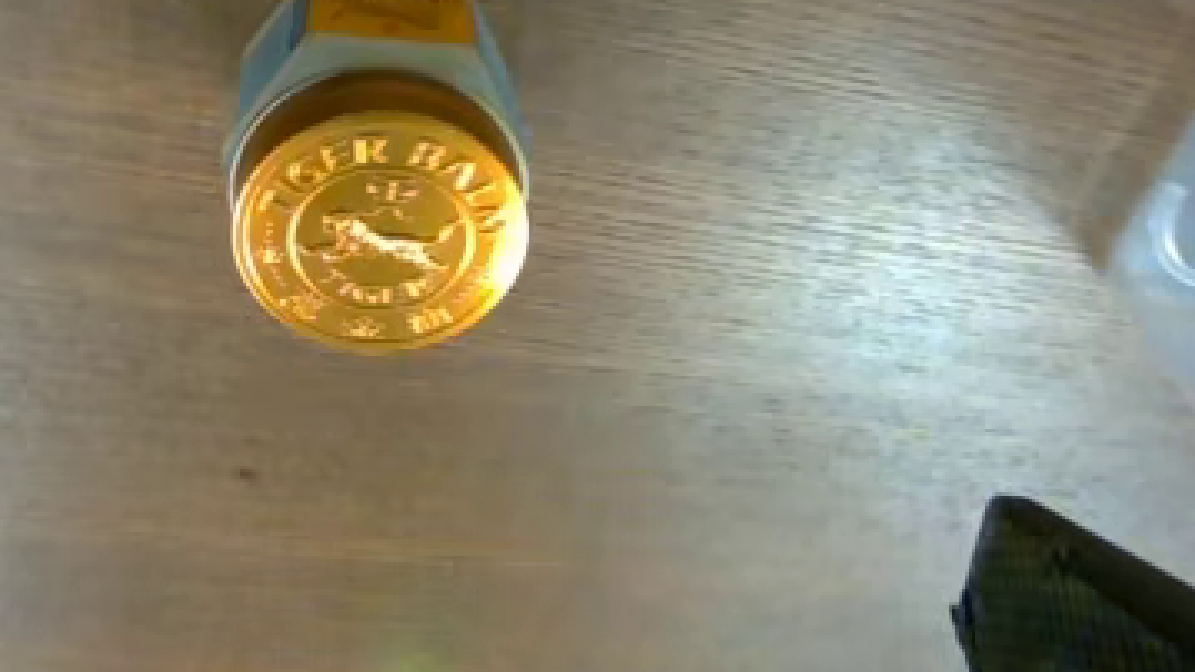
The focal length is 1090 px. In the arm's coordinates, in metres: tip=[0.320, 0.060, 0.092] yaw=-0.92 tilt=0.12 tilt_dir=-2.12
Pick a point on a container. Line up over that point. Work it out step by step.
Container: at (374, 148)
Where the gripper would land: (433, 229)
Gap right in the image ~ -0.007 m
Gap up in the image ~ 0.011 m
Image right, in the arm's axes = (cos(yaw), sin(yaw)) = (cos(-0.92), sin(-0.92)) = (0.606, -0.796)
Image up, in the arm's axes = (-sin(yaw), cos(yaw)) = (0.796, 0.606)
Move = gap right * image right + gap up * image up = -0.007 * (0.606, -0.796) + 0.011 * (0.796, 0.606) = (0.005, 0.012) m
New position = tip + move = (0.320, 0.060) + (0.005, 0.012) = (0.325, 0.072) m
Length of the move = sqrt(0.005**2 + 0.012**2) = 0.013 m
Already lined up (within 0.02 m)? 0.013 < 0.02, so yes
